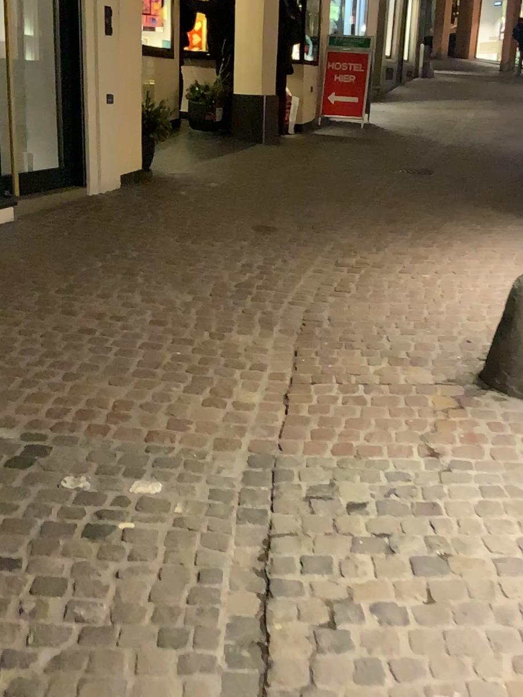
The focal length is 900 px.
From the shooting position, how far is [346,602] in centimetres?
228

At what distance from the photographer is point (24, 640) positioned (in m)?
2.08

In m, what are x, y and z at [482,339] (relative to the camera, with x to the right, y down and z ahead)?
(1.04, -0.04, 4.17)

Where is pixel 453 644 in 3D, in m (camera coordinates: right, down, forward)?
(0.45, 0.70, 2.12)

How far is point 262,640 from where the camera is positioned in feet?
7.03

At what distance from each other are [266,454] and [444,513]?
0.66m

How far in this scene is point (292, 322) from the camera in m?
4.35

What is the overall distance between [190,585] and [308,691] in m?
0.48

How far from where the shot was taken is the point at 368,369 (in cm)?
379

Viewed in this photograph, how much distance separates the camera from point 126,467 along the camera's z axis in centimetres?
291

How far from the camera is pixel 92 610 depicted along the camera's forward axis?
2205 millimetres

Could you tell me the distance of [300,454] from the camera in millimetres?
3063

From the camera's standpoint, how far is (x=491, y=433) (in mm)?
3201

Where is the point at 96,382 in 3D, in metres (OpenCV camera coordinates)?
(-0.65, 0.13, 3.57)
